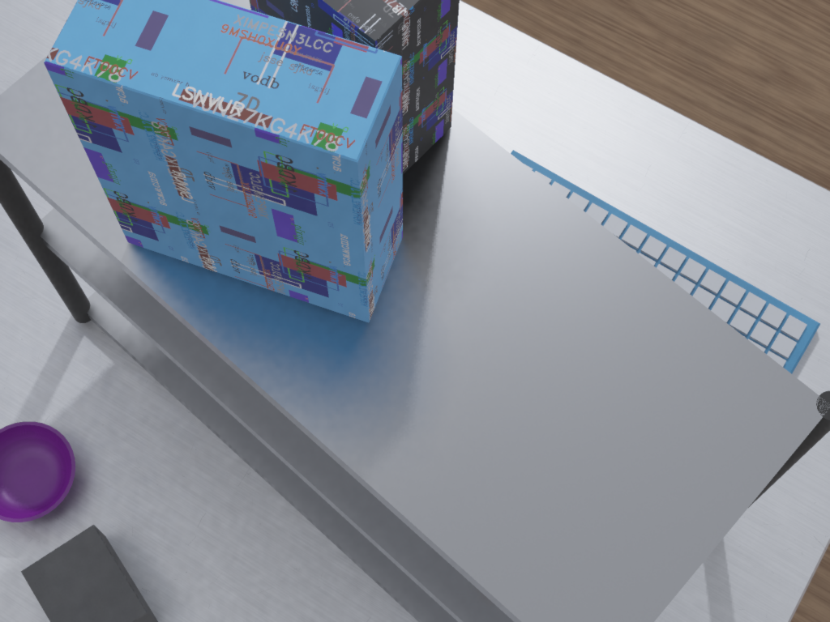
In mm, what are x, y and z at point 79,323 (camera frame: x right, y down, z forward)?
(-282, 11, 1091)

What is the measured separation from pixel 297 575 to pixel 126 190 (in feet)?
1.383

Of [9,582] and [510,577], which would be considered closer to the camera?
[510,577]

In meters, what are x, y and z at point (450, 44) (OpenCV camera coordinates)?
(0.019, -0.146, 0.711)

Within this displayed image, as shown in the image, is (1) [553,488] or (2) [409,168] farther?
(2) [409,168]

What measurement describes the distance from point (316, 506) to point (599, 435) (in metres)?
0.350

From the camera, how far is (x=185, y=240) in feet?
2.414

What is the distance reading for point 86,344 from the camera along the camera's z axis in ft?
3.558

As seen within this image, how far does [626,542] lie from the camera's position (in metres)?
0.707

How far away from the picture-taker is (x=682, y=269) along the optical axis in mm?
1099

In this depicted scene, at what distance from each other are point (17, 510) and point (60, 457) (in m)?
0.052

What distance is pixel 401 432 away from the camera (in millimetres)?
729

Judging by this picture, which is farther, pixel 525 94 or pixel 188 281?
pixel 525 94

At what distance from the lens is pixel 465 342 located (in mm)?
750

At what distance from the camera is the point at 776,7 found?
197.4 centimetres

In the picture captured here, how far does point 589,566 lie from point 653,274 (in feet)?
0.585

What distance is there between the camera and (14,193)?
2.879 feet

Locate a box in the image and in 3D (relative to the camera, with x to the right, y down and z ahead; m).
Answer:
(241, 142), at (-0.080, -0.077, 0.596)
